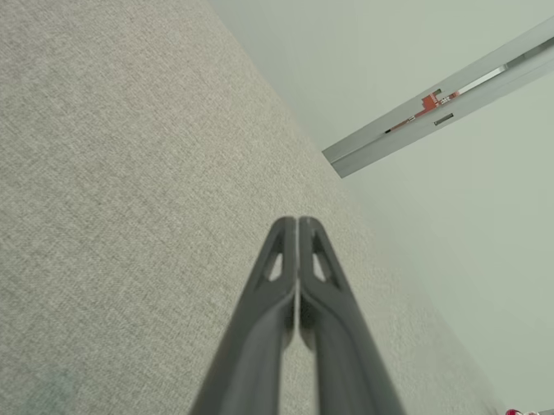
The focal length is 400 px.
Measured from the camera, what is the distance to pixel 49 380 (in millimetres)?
143

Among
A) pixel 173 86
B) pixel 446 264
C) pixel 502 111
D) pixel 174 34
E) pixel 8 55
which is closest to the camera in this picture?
pixel 8 55

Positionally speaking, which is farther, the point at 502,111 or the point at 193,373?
the point at 502,111

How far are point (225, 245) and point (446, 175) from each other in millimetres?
658

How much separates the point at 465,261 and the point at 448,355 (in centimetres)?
44.8

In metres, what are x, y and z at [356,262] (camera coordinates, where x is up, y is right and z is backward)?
(-0.052, 0.077, -0.380)

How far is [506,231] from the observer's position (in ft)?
2.700

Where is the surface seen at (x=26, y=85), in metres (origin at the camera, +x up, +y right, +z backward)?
(0.056, -0.115, -0.183)

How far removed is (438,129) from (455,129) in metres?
0.030

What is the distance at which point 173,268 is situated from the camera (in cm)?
20.4

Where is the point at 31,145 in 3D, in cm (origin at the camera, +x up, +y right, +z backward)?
(2.7, -10.6, -17.3)

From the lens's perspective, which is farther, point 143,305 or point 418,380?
point 418,380

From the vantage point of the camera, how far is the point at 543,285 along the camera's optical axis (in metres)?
0.881

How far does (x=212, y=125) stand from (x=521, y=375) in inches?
45.99

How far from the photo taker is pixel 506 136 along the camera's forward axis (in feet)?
2.347

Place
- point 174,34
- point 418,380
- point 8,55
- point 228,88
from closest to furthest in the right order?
point 8,55, point 174,34, point 228,88, point 418,380

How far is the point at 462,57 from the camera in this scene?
655 mm

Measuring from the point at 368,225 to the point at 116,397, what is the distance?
0.360 m

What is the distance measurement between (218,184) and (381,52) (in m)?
0.530

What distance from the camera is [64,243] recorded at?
0.166 m

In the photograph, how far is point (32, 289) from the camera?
15.0 cm

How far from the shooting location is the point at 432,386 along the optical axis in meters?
0.397

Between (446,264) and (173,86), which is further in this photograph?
(446,264)
